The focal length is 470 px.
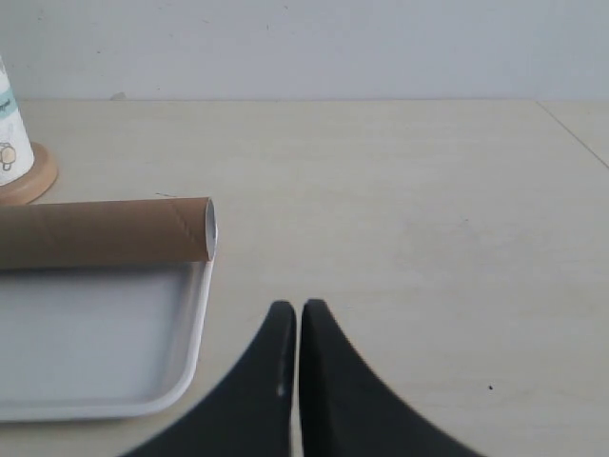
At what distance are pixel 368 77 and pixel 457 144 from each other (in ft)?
0.526

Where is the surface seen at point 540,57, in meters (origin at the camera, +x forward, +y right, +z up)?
(0.635, 0.318, 0.204)

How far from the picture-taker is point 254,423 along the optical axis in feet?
0.218

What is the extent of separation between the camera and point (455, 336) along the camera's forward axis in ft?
1.091

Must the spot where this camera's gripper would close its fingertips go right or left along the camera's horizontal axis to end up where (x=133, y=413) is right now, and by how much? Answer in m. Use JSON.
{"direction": "left", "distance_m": 0.099}

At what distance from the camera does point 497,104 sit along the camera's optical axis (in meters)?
0.663

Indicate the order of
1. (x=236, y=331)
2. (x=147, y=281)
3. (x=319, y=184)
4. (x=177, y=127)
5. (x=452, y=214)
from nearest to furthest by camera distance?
(x=236, y=331) < (x=147, y=281) < (x=452, y=214) < (x=319, y=184) < (x=177, y=127)

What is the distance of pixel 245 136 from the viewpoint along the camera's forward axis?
0.577m

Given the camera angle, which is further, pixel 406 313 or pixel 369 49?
pixel 369 49

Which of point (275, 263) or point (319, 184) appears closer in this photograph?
point (275, 263)

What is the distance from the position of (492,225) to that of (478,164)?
11.3cm

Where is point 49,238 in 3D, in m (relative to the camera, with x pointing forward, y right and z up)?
(0.343, -0.184, -0.021)

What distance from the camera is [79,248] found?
34.6cm

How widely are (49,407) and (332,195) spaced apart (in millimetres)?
295

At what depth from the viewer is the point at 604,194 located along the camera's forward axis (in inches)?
18.94

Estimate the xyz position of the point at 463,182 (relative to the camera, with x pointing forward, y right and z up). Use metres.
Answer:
(0.498, 0.170, 0.029)

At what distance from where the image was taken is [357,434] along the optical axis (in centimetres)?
6.4

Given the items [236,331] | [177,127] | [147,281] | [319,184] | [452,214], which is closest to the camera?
[236,331]

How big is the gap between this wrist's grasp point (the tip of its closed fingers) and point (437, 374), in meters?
0.220

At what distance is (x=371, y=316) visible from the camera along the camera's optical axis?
34.6 cm

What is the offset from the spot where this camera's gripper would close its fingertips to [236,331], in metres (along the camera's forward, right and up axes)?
(0.213, -0.047, -0.055)

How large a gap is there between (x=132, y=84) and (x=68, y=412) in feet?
1.549

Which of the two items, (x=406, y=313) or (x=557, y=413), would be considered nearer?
(x=557, y=413)

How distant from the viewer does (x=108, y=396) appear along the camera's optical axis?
294mm

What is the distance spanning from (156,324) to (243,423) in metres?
0.295

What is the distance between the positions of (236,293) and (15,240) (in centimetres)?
16.4

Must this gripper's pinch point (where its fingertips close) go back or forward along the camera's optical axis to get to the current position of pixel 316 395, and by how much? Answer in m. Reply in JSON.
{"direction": "back", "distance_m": 0.041}
